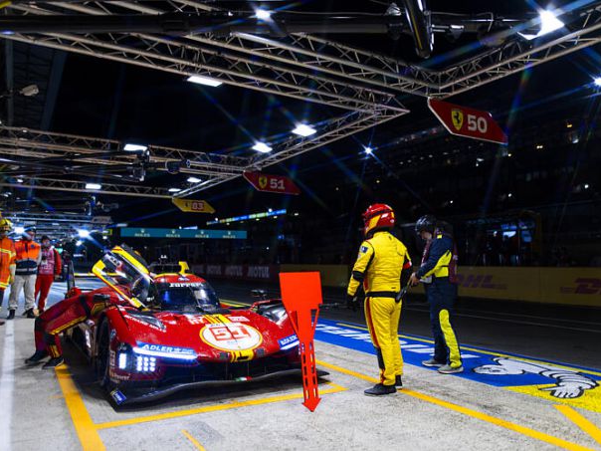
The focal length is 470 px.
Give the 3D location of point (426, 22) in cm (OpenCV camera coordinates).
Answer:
(183, -295, 675)

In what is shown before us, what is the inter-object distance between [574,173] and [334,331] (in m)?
23.5

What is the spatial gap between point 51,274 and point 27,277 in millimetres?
532

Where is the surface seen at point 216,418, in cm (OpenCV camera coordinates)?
(-74, 171, 413)

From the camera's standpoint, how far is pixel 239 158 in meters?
22.0

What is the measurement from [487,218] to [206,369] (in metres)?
23.5

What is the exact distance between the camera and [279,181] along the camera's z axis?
68.1 ft

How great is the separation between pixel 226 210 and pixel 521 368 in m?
42.9

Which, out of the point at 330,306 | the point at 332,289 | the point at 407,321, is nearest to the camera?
the point at 330,306

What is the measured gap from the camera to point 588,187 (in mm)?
25675

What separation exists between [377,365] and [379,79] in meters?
8.94

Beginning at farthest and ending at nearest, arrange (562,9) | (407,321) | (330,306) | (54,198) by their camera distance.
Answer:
(54,198) → (407,321) → (562,9) → (330,306)

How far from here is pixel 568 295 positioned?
15.6 m

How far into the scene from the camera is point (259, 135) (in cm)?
1911

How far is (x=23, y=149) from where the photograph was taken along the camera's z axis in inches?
714

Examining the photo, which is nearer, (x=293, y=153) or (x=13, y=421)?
(x=13, y=421)

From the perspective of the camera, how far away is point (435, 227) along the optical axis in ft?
20.3

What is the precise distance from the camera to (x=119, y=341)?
4542 millimetres

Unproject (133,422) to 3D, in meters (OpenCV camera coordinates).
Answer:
(-1.44, 1.71, 4.05)

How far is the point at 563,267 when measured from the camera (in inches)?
632

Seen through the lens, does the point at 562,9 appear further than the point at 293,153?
No

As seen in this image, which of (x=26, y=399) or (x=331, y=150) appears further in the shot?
(x=331, y=150)

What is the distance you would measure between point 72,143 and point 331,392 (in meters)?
16.3
